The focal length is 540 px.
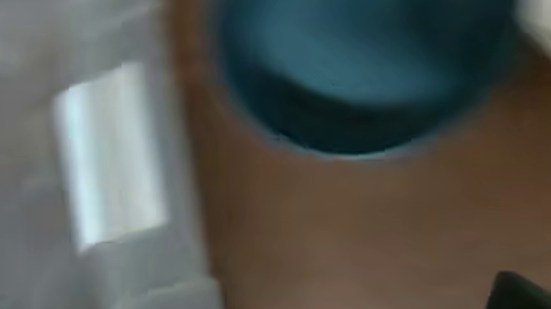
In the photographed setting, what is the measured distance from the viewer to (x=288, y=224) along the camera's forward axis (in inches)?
13.15

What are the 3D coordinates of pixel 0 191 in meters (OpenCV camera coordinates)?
(-0.219, 0.030, 0.409)

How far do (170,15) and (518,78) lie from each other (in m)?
0.232

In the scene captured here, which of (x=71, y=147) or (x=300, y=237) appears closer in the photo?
(x=300, y=237)

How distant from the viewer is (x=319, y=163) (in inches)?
13.11

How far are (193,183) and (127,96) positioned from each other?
79mm

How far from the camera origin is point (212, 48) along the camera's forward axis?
1.038 ft

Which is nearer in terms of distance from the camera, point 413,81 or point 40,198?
point 413,81

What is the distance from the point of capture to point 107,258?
1.204ft

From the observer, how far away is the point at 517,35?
276 millimetres

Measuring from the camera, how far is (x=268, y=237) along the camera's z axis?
337 millimetres

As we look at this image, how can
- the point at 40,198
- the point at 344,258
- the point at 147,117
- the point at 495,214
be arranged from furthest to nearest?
the point at 40,198, the point at 147,117, the point at 344,258, the point at 495,214

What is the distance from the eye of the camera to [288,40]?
0.348 metres

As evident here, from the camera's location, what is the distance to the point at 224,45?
325 mm

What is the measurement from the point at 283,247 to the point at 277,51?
4.92 inches

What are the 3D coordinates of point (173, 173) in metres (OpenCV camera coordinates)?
(-0.070, 0.013, 0.362)

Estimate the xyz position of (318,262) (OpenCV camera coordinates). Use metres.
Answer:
(0.024, 0.063, 0.325)

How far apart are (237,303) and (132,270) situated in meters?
0.078

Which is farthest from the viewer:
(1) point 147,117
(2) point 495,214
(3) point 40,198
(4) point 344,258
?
(3) point 40,198

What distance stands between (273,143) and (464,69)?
0.120m

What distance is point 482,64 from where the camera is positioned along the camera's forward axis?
0.991 feet

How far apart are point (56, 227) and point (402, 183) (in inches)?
9.76

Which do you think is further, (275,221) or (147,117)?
(147,117)
